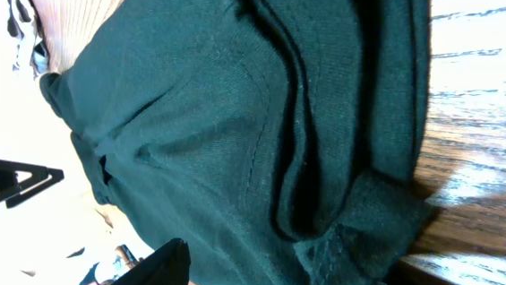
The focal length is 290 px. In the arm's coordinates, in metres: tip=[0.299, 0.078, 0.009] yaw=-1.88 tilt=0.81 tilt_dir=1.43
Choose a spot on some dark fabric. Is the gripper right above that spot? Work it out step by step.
Dark fabric: at (240, 94)
Spot straight below the gripper: (287, 238)
Offset right in the image ≈ -0.031 m
Offset up in the image ≈ 0.042 m
Image right, in the arm's axes = (cos(yaw), sin(yaw)) = (cos(-1.88), sin(-1.88)) = (-0.304, -0.953)
Image up, in the arm's axes = (-sin(yaw), cos(yaw)) = (0.953, -0.304)
Move = offset right · image right + offset up · image up = -0.031 · (-0.304, -0.953) + 0.042 · (0.953, -0.304) = (0.049, 0.017) m
New position = tip + move = (0.299, 0.078) + (0.049, 0.017) = (0.348, 0.095) m
Distance to move = √(0.049² + 0.017²) = 0.052 m
Lined up (within 0.02 m)? 0.052 ≥ 0.02, so no
